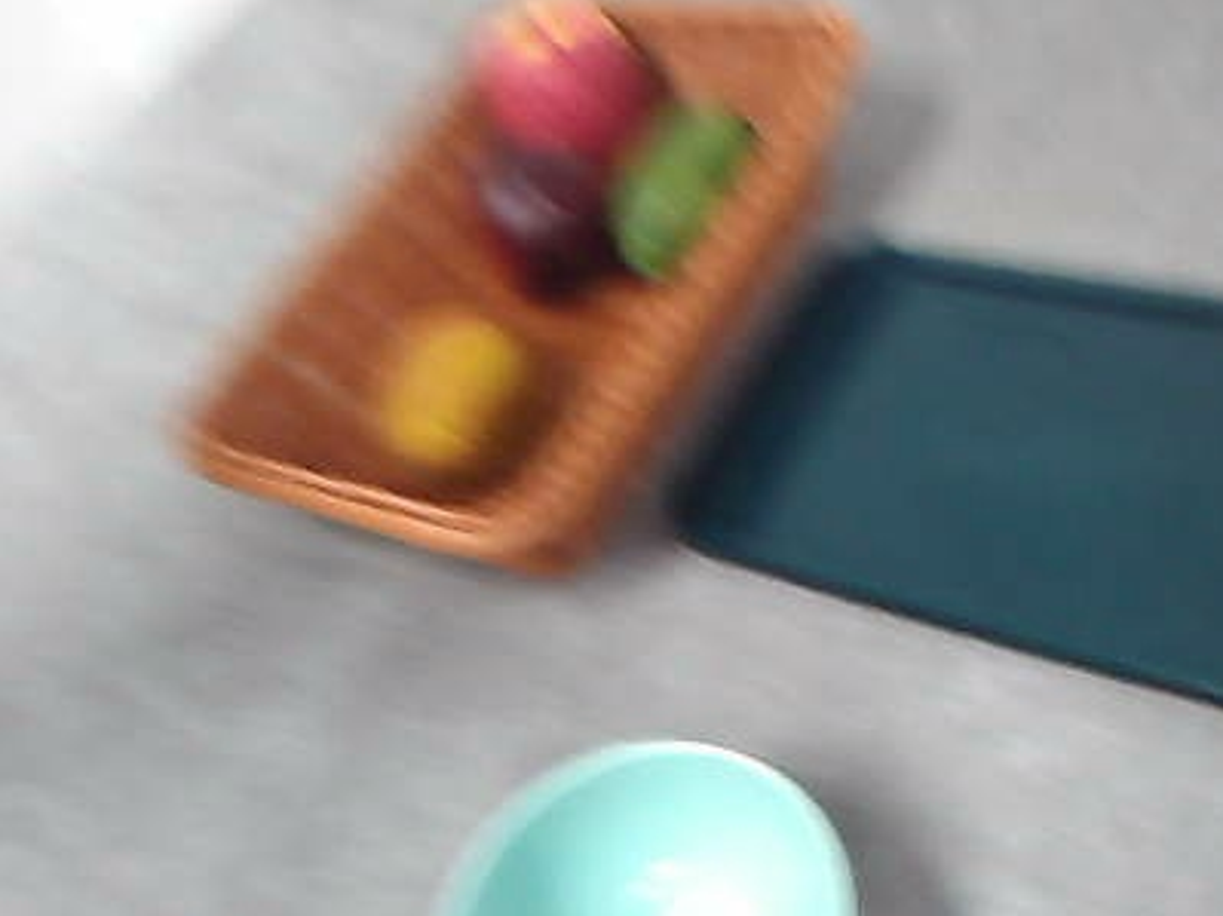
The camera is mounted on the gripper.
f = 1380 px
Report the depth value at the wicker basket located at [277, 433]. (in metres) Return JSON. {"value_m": 0.577}
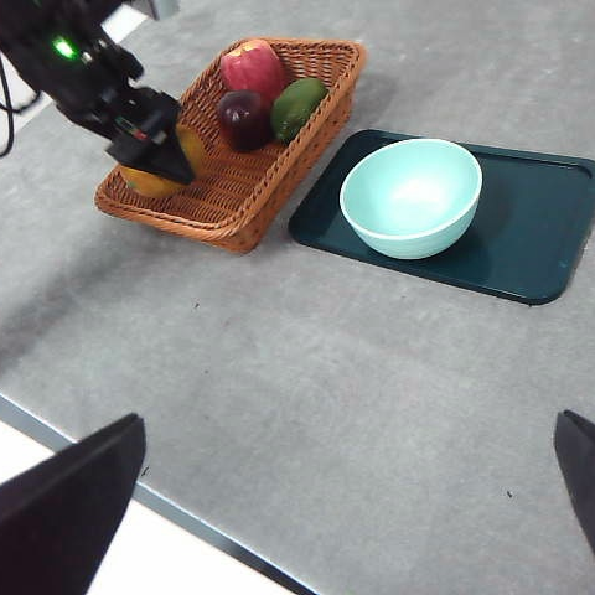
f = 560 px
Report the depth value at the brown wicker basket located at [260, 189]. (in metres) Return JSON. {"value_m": 0.511}
